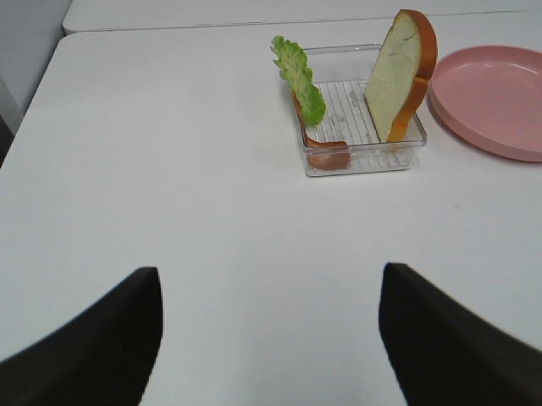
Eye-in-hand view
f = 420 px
**Question:** Looking at this wrist-camera photo, should the end effector go up or down to be pointed right at the lettuce? Tell me briefly.
**Answer:** For pointing at the lettuce, the required shift in the wrist image is up.

**Question:** if the hand moves 20 centimetres straight ahead, does it still fall short of the lettuce
Answer yes or no.
**Answer:** Yes.

**Question:** Based on this wrist cam shot, is the lettuce left of where the TCP is now? Answer yes or no.
**Answer:** No.

